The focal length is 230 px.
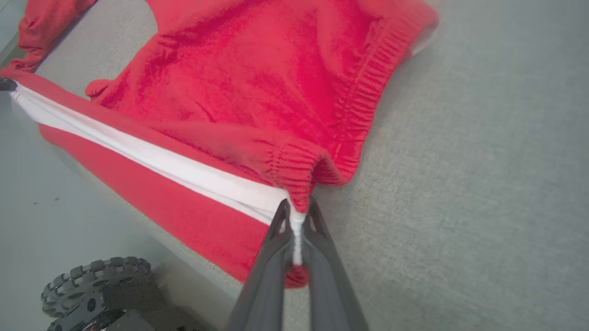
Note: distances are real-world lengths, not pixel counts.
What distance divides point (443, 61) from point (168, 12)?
0.227m

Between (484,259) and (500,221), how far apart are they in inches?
0.68

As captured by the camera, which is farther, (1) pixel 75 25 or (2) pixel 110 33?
(1) pixel 75 25

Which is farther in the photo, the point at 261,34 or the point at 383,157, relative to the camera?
the point at 261,34

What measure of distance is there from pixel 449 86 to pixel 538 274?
0.090 m

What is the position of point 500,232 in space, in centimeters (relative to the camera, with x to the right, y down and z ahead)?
(8.5, 2.8, 9.0)

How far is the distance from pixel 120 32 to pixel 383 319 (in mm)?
344

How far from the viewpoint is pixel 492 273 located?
8.7cm

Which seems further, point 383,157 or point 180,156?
point 180,156

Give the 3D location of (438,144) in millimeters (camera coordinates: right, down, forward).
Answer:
(69, -10, 107)

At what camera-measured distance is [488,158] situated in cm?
9.9

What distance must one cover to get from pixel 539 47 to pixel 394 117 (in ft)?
0.264

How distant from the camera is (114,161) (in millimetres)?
163

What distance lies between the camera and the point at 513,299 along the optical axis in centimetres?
8.3

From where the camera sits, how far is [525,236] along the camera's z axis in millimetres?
87

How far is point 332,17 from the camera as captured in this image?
5.35 inches

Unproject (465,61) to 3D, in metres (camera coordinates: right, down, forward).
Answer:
(0.090, -0.054, 0.115)

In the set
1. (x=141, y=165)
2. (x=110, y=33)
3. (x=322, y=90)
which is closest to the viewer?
(x=322, y=90)

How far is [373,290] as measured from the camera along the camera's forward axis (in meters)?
0.099

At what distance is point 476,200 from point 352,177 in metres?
0.053

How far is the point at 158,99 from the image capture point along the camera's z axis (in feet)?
0.584

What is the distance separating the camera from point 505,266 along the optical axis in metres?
0.087

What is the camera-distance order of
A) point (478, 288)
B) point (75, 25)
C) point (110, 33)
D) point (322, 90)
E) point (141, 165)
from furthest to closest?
point (75, 25), point (110, 33), point (141, 165), point (322, 90), point (478, 288)
